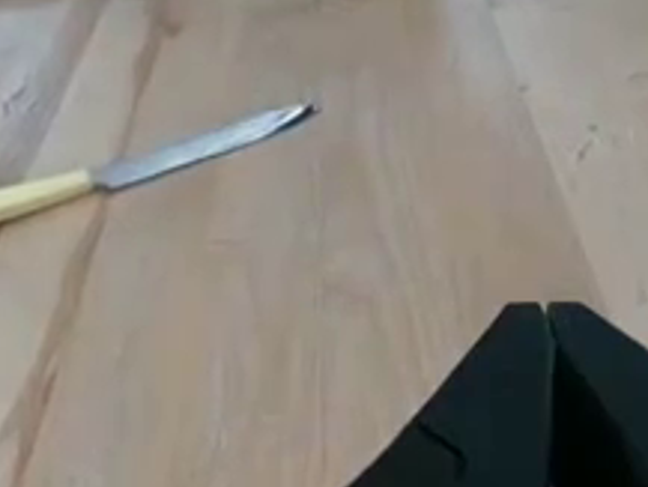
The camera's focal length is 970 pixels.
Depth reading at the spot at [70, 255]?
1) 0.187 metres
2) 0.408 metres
2
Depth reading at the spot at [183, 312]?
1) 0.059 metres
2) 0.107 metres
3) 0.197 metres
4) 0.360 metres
4
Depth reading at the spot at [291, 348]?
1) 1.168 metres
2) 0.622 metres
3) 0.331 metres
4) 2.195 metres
3
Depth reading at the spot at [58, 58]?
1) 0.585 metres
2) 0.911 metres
1
